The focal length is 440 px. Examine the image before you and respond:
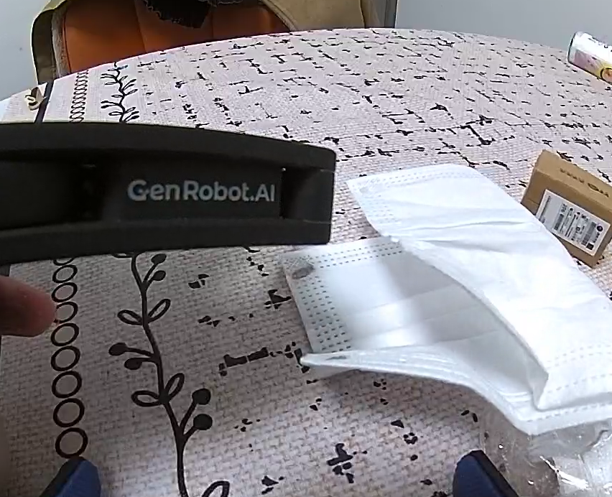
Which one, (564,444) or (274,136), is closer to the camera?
(564,444)

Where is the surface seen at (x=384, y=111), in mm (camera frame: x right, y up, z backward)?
(50, 89, -271)

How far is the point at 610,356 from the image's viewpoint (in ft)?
0.319

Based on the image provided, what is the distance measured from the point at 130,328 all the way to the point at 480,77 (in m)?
0.348

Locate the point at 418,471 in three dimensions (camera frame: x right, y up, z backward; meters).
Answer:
(0.033, -0.061, -0.109)

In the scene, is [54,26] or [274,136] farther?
[54,26]

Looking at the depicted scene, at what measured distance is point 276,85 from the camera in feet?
0.958

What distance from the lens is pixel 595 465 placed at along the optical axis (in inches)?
4.02

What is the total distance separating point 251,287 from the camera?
0.517 ft

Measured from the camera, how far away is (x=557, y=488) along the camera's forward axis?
0.100m

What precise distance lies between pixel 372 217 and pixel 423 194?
2.5cm

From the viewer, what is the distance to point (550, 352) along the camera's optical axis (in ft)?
0.332

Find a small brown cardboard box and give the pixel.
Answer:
(572, 207)

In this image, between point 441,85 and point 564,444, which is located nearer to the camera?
point 564,444

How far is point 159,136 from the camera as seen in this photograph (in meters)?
0.065

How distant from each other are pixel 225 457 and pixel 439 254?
0.087 meters

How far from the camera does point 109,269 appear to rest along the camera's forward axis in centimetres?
16.3

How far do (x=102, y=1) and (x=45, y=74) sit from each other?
0.192 metres
